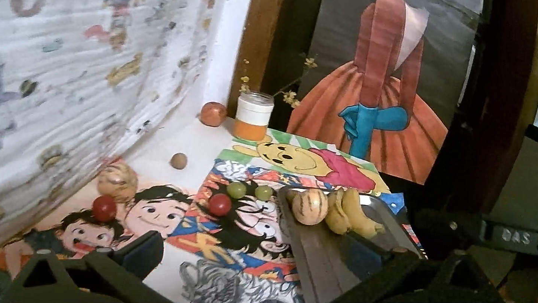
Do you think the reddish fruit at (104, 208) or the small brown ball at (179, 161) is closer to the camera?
Closer: the reddish fruit
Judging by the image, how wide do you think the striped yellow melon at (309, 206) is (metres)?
0.049 metres or so.
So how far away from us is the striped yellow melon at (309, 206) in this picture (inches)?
Estimated at 14.2 inches.
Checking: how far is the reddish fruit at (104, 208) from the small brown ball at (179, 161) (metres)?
Somewhere around 0.179 metres.
